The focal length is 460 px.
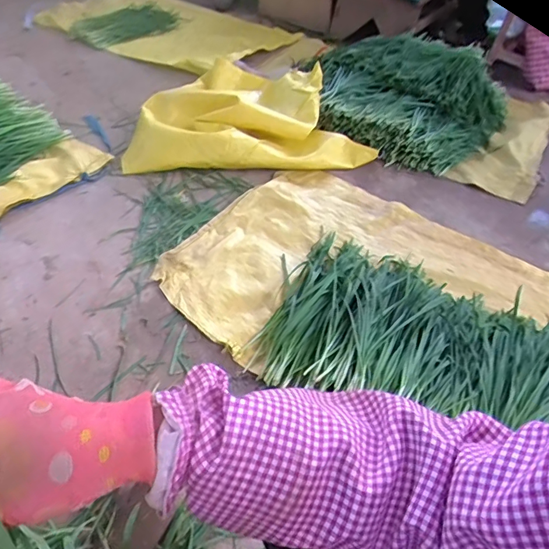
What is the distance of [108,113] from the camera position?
4.725 feet

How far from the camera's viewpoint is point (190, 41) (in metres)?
1.759

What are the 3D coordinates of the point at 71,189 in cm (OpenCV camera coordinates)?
(-51.3, -21.6, 116.7)

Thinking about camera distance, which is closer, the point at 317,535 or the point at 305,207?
the point at 317,535

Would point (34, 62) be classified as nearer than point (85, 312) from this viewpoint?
No

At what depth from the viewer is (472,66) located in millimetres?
1284

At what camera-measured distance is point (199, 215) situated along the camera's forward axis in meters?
1.111

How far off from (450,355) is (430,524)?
0.535 metres

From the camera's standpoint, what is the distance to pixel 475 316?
86.1 cm

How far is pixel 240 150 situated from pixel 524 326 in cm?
74.8

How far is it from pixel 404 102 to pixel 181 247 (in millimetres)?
748

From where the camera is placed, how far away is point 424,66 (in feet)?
4.342

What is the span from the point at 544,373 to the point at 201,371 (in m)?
0.687

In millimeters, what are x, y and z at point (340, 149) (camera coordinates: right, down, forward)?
(176, -335, 1238)

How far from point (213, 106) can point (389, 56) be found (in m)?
0.573

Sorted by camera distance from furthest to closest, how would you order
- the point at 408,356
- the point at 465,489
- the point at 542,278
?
1. the point at 542,278
2. the point at 408,356
3. the point at 465,489

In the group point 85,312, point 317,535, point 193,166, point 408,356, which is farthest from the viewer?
point 193,166

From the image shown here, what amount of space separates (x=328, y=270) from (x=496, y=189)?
1.997ft

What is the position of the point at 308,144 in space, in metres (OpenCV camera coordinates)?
(0.089, -0.344, 1.226)

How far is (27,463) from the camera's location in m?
0.239

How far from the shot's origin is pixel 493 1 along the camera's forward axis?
4.857 ft

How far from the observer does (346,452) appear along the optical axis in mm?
308
